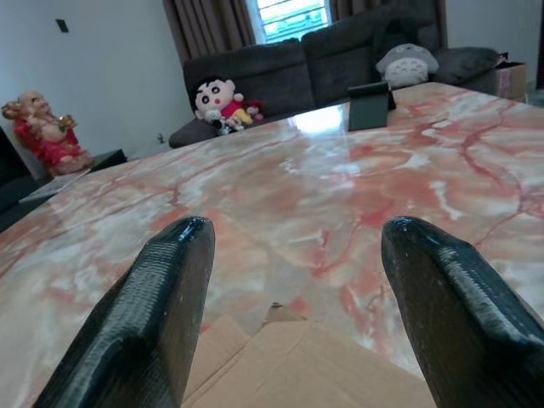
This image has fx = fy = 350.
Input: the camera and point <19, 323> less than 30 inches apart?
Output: yes
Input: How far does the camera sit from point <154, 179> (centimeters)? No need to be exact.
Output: 65 centimeters
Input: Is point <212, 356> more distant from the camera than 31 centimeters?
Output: no
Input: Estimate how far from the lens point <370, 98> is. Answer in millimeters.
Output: 596 millimeters
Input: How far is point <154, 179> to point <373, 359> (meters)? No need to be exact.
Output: 0.56 meters
